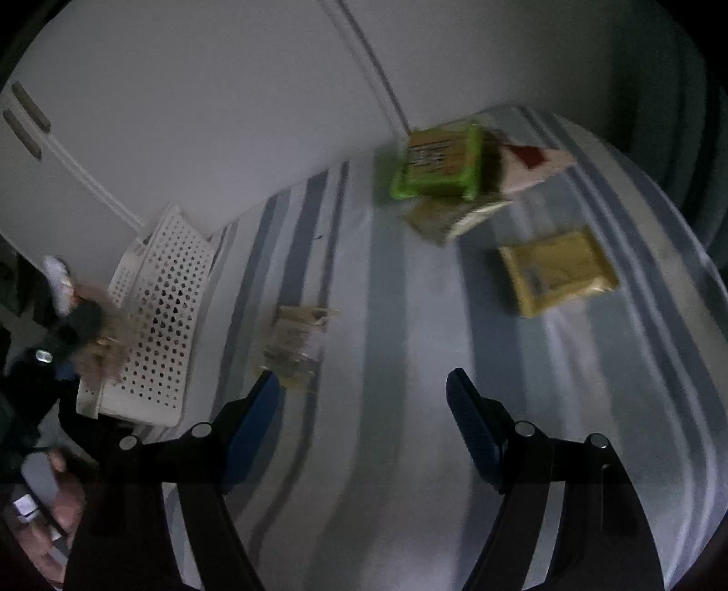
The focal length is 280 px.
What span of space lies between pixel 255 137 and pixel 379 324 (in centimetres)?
27.5

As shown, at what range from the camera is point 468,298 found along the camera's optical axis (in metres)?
0.176

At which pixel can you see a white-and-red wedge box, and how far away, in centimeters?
[532, 167], 15.8 centimeters

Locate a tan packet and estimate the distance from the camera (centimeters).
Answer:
(455, 216), 19.3 centimeters

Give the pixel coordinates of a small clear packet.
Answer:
(296,345)

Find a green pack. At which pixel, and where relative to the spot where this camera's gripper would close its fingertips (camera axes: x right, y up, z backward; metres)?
[436, 164], offset (0.054, 0.140, -0.065)

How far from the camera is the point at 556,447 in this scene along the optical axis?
6.2 cm

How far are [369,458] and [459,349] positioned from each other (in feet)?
0.283

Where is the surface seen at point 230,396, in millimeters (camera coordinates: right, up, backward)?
(-124, -90, -226)

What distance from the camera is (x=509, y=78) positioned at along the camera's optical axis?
0.761ft

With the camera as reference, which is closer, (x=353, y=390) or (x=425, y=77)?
(x=353, y=390)

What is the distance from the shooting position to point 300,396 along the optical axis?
19.4 cm

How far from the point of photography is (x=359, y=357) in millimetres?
190

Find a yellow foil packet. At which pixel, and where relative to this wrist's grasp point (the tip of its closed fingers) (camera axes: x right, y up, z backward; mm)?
[559, 272], offset (122, 53, -16)

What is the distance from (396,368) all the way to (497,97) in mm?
346

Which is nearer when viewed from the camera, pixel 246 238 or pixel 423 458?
pixel 423 458

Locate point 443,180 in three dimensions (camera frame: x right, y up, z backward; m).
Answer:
(0.058, 0.088, -0.189)

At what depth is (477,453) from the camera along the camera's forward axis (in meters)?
0.073

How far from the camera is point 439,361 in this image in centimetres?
16.4

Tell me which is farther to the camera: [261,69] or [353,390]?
[261,69]

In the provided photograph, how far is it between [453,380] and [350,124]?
1.019 ft

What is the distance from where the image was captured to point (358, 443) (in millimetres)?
159
